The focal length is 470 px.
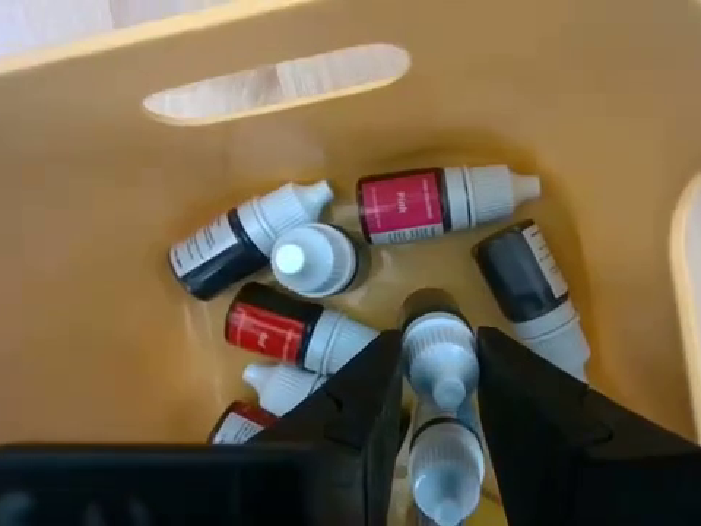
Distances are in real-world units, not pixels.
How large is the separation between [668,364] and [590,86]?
0.182 feet

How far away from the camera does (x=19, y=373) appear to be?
0.107 metres

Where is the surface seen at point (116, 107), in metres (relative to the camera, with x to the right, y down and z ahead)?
(-0.042, -0.028, 0.091)

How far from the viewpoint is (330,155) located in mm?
126

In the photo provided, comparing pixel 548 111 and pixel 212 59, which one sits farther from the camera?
pixel 548 111

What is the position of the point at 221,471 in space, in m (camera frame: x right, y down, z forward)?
(-0.009, 0.015, 0.036)

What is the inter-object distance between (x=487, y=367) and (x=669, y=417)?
0.039 m

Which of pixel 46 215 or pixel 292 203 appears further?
pixel 292 203

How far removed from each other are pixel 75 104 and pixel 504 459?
0.322 ft

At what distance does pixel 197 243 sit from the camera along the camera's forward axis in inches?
5.32

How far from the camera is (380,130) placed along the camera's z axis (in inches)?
4.48

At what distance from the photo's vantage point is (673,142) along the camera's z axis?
0.073 meters

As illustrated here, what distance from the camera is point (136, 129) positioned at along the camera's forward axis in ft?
0.325

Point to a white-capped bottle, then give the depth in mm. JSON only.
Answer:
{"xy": [437, 364], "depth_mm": 95}

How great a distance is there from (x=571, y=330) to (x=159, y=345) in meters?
0.116

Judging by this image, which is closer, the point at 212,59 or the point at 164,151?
the point at 212,59

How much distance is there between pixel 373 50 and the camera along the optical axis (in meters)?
0.145

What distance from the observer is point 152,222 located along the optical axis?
0.134m
